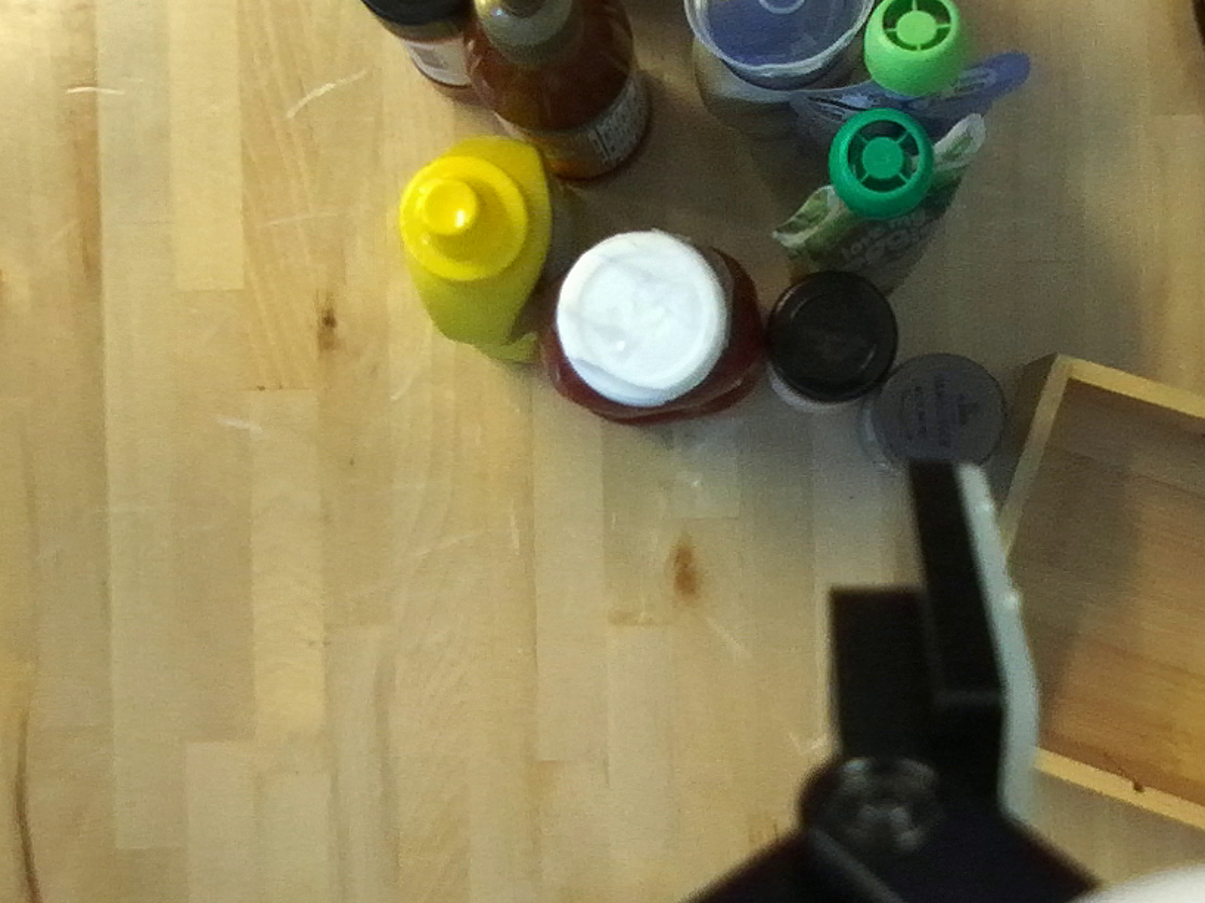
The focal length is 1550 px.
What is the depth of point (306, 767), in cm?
62.4
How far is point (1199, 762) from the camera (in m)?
0.623
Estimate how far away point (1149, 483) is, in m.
0.621
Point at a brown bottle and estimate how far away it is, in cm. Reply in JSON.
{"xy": [547, 55], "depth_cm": 48.2}
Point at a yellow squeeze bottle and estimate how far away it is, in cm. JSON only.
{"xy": [480, 194], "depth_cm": 47.5}
